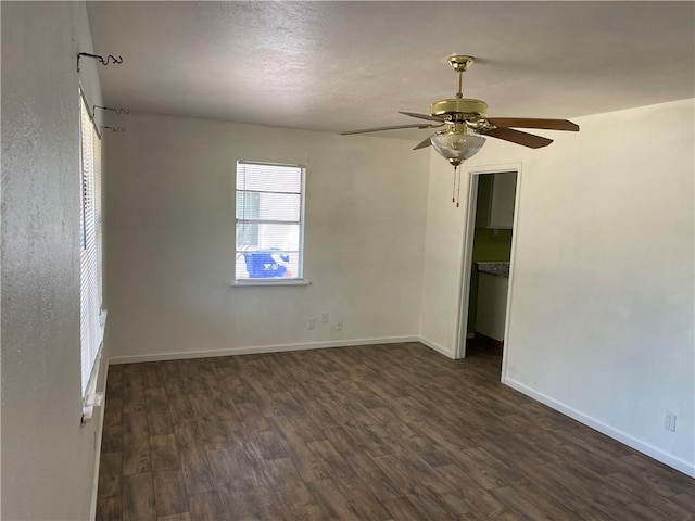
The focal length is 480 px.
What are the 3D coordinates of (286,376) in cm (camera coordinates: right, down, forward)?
(-58, 110, 456)

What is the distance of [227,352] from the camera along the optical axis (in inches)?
200

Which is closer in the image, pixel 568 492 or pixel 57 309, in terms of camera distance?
pixel 57 309

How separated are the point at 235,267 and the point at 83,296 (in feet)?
9.68

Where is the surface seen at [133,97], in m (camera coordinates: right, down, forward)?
(-1.71, -1.30, 3.82)

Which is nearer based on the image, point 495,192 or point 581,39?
point 581,39

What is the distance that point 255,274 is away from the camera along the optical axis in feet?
16.9

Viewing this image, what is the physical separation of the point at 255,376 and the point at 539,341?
2.60 meters

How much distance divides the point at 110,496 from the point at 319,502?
1.14 metres

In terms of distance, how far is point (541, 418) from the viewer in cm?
388

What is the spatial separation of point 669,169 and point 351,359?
332cm

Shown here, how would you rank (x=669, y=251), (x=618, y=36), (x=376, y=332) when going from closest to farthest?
(x=618, y=36) < (x=669, y=251) < (x=376, y=332)

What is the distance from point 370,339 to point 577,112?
3.28 m

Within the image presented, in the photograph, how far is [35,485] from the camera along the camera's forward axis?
0.89 meters

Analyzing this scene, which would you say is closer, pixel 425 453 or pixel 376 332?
pixel 425 453

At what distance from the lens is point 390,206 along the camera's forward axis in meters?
5.62

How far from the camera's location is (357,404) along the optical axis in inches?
157

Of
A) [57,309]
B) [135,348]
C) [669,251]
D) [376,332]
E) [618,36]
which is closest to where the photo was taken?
[57,309]

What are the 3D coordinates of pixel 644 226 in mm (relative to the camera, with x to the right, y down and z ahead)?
(2089, -241, 3369)

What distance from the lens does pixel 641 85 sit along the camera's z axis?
2.86 meters

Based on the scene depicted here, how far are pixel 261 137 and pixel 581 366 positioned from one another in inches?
144

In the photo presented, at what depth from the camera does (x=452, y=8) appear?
75.7 inches

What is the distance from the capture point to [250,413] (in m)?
3.73
